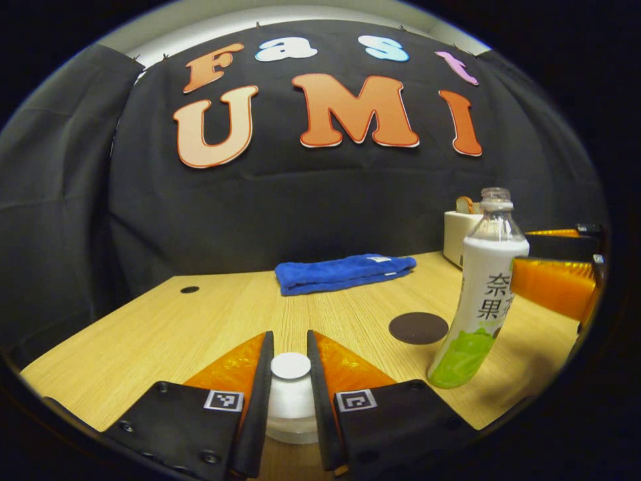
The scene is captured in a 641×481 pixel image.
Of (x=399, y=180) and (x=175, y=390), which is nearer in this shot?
(x=175, y=390)

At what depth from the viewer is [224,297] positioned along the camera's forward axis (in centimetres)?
49.3

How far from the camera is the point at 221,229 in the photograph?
635 mm

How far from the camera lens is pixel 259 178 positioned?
0.606 m

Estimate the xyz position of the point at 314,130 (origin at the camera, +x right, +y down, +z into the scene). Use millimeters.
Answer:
(-7, -381, 577)

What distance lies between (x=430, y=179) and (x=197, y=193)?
76.8 cm

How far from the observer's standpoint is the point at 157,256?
2.091ft

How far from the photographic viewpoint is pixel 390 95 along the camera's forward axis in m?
0.544

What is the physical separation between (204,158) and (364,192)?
537 millimetres

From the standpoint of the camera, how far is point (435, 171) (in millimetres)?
598

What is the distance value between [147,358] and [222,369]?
0.287 metres

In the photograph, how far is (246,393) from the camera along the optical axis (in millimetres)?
69

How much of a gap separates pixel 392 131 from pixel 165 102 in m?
0.888

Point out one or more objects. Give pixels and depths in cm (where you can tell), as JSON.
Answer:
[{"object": "folded blue towel", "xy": [346, 272], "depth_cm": 55.6}, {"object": "white teacup lid", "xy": [290, 404]}, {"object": "uncapped water bottle", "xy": [483, 294]}, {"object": "wooden table", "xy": [179, 333], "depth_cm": 30.6}]

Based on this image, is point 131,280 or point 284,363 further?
point 131,280

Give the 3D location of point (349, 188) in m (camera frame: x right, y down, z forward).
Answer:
(0.091, -0.178, 0.625)

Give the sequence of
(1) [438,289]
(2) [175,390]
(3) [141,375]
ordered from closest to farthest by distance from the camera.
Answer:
(2) [175,390] → (3) [141,375] → (1) [438,289]

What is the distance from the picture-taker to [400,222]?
2.156 feet
